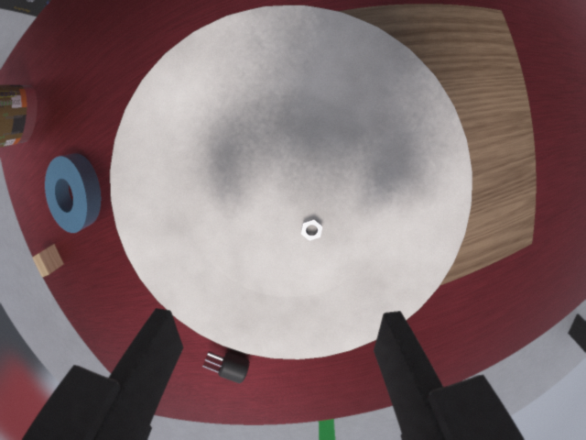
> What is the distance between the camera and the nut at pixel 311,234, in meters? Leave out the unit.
0.167
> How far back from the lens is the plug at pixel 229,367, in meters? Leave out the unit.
0.201
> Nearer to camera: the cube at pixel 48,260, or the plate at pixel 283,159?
plate
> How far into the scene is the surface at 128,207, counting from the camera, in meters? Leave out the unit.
0.153
